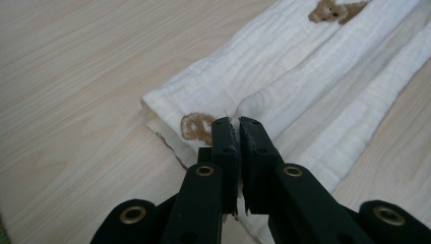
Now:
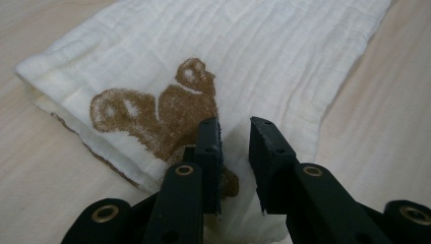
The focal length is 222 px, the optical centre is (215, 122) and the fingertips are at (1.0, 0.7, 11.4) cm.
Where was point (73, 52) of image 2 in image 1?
[174, 87]
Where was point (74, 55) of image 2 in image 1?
[174, 89]
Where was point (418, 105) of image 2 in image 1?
out of view
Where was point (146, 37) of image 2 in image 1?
[222, 80]
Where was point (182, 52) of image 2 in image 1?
[247, 93]
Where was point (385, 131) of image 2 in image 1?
out of view
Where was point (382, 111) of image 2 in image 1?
out of view
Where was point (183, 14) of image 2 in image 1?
[250, 65]
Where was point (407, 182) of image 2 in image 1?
out of view
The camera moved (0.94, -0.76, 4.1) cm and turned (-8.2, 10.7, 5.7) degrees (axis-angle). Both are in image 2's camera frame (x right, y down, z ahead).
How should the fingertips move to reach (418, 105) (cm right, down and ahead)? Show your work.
Match in image 1: out of view, so can't triangulate
Depth: about 13.7 cm
Right of the camera: about 12.7 cm
Down from the camera: about -1.1 cm
From the fingertips = (right, down, depth) - fingertips = (12.7, -1.1, 13.7) - (1.0, 0.7, 11.4) = (11.7, -1.8, 2.3) cm
Between the fingers? no
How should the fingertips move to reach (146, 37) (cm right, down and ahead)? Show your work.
Match in image 1: (222, 80)
Lens distortion: small
With the camera's turn undone = (222, 80) rotated by (8.2, -10.7, -5.7) degrees = (174, 47)
Shift in x = 174 - 146 = 28 px
Pixels from centre = 174 - 215 = -41 px
Depth = (focal length * move right - pixels from centre * move ahead) / shift = (222 * 0.94 - (-41) * 4.1) / 28 = (208.68 - (-168.1)) / 28 = 376.78 / 28 = 13.5 cm
Right of the camera = (x - centre x) * depth / focal length = (146 - 215) * 13.5 / 222 = -4.2 cm
Down from the camera = (y - centre y) * depth / focal length = (37 - 122) * 13.5 / 222 = -5.2 cm
From the fingertips = (right, down, depth) - fingertips = (-4.2, -5.2, 13.5) - (1.0, 0.7, 11.4) = (-5.2, -5.9, 2.1) cm
Between the fingers? no
